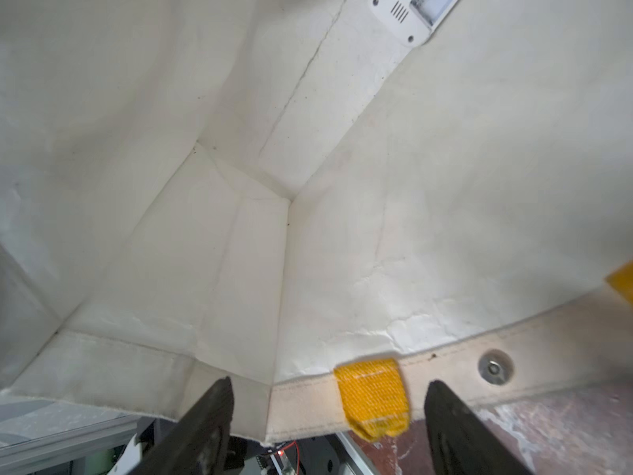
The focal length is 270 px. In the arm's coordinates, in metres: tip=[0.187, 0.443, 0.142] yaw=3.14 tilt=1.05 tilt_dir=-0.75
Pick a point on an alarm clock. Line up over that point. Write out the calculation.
Alarm clock: at (403, 17)
Spot straight below the gripper: (430, 360)
Offset right in the image ≈ -0.017 m
Offset up in the image ≈ 0.218 m
Image right, in the arm's axes = (cos(yaw), sin(yaw)) = (cos(3.14), sin(3.14)) = (-1.000, 0.002)
Image up, in the arm's axes = (-sin(yaw), cos(yaw)) = (-0.002, -1.000)
Move = offset right · image right + offset up · image up = -0.017 · (-1.000, 0.002) + 0.218 · (-0.002, -1.000) = (0.017, -0.218) m
New position = tip + move = (0.187, 0.443) + (0.017, -0.218) = (0.204, 0.225) m
Distance to move = √(0.017² + (-0.218)²) = 0.219 m
Already lined up (within 0.02 m)? 0.219 ≥ 0.02, so no
